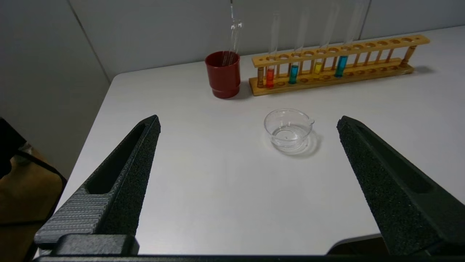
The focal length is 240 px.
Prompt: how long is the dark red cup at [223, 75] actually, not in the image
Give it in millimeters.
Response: approximately 113 mm

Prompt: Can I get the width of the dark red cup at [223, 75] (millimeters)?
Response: approximately 73 mm

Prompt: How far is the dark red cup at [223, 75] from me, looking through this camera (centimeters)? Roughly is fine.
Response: approximately 54 cm

